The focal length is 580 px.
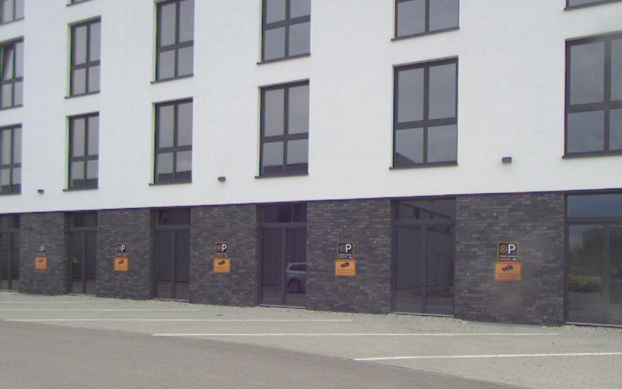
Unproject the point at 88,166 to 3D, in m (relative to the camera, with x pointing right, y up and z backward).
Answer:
(-7.86, 0.94, -20.74)

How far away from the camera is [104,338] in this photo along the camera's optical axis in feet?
31.1

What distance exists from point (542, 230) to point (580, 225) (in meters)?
0.83

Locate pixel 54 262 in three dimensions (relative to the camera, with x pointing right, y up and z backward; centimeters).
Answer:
(-907, -234, -2047)

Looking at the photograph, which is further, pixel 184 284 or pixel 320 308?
pixel 184 284

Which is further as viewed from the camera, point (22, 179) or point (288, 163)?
point (22, 179)

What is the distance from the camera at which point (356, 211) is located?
597 inches

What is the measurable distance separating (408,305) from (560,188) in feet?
14.6

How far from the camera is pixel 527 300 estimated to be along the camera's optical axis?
1293 centimetres

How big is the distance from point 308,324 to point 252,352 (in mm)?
3206

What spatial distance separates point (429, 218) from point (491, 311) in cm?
264

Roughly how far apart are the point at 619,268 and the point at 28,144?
64.8ft

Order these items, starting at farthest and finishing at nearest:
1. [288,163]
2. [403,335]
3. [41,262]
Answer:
[41,262]
[288,163]
[403,335]

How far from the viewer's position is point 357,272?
14.9 meters

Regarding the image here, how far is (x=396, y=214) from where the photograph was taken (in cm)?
1505

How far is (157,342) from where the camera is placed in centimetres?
913

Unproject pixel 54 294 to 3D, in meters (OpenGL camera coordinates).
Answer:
(-8.39, -3.15, -18.77)

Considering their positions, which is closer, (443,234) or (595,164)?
(595,164)

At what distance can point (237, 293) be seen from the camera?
16674 mm

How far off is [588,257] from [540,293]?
1278 millimetres

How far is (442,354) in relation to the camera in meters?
8.23

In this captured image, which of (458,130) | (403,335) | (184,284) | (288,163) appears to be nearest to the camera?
(403,335)

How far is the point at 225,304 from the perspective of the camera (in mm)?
15832
